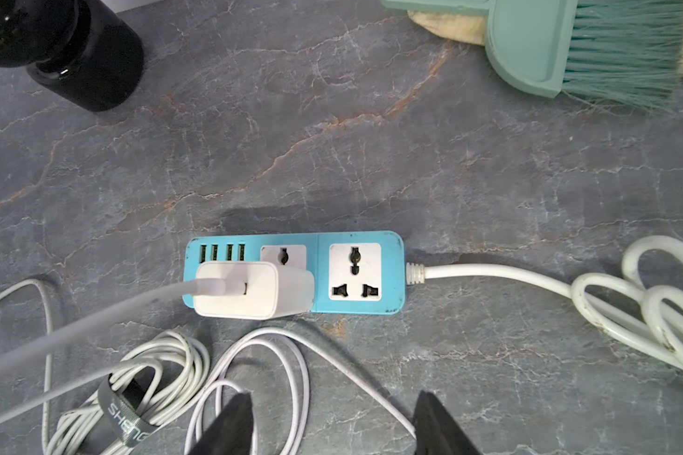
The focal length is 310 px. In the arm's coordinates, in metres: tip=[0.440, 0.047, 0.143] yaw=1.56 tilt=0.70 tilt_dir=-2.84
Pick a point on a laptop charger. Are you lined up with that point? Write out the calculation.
Laptop charger: at (253, 296)
Where the gripper would land if it went straight down: (375, 355)
Error right in the image: about -0.048 m
Error up in the image: about 0.034 m
Image right, in the arm's axes = (cos(yaw), sin(yaw)) = (cos(1.56), sin(1.56)) = (0.011, 1.000)
Image up, in the arm's axes = (-sin(yaw), cos(yaw)) = (-1.000, 0.011)
Move = error right * image right + error up * image up = -0.048 * (0.011, 1.000) + 0.034 * (-1.000, 0.011) = (-0.035, -0.048) m
Goal = tip + move = (0.440, 0.047) + (-0.035, -0.048) = (0.405, -0.001) m
Distance to move = sqrt((-0.035)^2 + (-0.048)^2) = 0.059 m
Lined up (within 0.02 m)? 0.059 >= 0.02, so no
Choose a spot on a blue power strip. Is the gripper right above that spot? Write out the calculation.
Blue power strip: at (391, 267)
Where the gripper would land if it went straight down: (375, 355)
Error right in the image: about 0.014 m
Error up in the image: about 0.053 m
Image right, in the arm's axes = (cos(yaw), sin(yaw)) = (cos(1.56), sin(1.56)) = (0.011, 1.000)
Image up, in the arm's axes = (-sin(yaw), cos(yaw)) = (-1.000, 0.011)
Move = error right * image right + error up * image up = 0.014 * (0.011, 1.000) + 0.053 * (-1.000, 0.011) = (-0.053, 0.015) m
Goal = tip + move = (0.440, 0.047) + (-0.053, 0.015) = (0.387, 0.062) m
Distance to move = sqrt((-0.053)^2 + 0.015^2) = 0.055 m
Lined up (within 0.02 m)? 0.055 >= 0.02, so no
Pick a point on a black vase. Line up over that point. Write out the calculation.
Black vase: at (39, 25)
Where the gripper would land if it went straight down: (375, 355)
Error right in the image: about -0.238 m
Error up in the image: about 0.221 m
Image right, in the arm's axes = (cos(yaw), sin(yaw)) = (cos(1.56), sin(1.56)) = (0.011, 1.000)
Image up, in the arm's axes = (-sin(yaw), cos(yaw)) = (-1.000, 0.011)
Move = error right * image right + error up * image up = -0.238 * (0.011, 1.000) + 0.221 * (-1.000, 0.011) = (-0.224, -0.236) m
Goal = tip + move = (0.440, 0.047) + (-0.224, -0.236) = (0.216, -0.189) m
Distance to move = sqrt((-0.224)^2 + (-0.236)^2) = 0.325 m
Lined up already (within 0.02 m)? 0.325 >= 0.02, so no
